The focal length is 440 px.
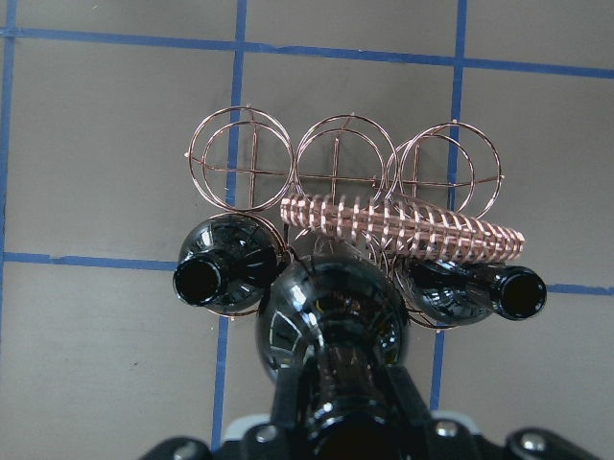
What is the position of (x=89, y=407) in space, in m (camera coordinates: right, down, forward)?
(-0.244, 0.198, 0.483)

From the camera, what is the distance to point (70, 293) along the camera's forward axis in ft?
1.567

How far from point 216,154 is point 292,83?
11.1cm

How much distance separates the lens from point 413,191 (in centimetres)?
48.0

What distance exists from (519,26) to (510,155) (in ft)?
0.459

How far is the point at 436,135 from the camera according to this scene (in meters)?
0.434

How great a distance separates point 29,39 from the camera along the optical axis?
0.465m

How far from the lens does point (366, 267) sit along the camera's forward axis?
19.4 cm

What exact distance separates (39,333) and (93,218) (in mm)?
139

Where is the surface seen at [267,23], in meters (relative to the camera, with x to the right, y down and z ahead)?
(-0.049, -0.217, 0.471)

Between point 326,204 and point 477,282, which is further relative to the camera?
point 477,282

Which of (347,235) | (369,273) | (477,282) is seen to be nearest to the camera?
(347,235)

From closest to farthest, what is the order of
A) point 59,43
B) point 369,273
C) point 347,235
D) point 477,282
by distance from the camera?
point 347,235 → point 369,273 → point 477,282 → point 59,43

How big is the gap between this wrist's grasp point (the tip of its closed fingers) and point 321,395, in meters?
0.042

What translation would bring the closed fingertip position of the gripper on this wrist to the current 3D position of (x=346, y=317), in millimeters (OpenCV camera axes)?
(2, -25, 9)

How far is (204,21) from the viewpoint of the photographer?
46.9 cm

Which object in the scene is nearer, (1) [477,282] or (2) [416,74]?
(1) [477,282]

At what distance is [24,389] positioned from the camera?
1.577 ft

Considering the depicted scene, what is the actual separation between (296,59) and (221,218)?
0.767 ft

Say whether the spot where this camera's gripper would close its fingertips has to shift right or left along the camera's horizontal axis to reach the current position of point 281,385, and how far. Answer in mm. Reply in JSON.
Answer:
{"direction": "left", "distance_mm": 20}

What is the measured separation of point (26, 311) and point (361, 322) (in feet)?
1.488

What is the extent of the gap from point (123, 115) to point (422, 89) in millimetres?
321

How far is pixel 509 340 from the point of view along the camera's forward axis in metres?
0.491

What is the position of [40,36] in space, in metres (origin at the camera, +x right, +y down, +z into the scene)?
(-0.288, -0.201, 0.465)

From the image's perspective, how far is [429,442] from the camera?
0.345 ft

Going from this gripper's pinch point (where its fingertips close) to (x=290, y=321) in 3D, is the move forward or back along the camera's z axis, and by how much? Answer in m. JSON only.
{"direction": "forward", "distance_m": 0.020}

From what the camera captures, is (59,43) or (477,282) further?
(59,43)
